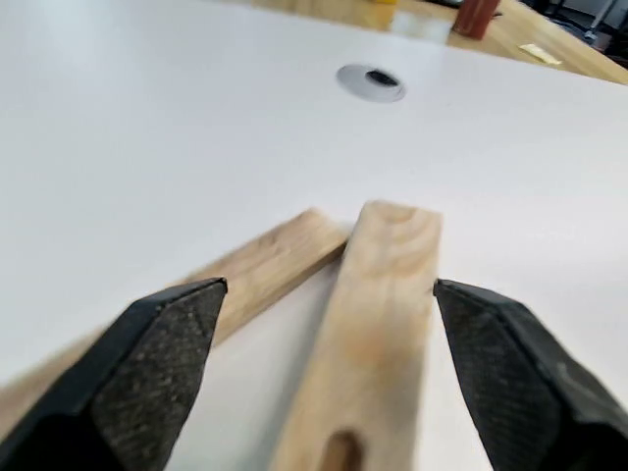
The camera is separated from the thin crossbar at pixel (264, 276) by 115 millimeters.
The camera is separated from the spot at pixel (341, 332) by 98 millimeters.
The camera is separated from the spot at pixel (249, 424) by 94 millimeters.
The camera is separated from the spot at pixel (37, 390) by 84 millimeters.
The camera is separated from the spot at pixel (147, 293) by 112 millimeters.
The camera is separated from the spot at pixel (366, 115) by 215 millimeters.
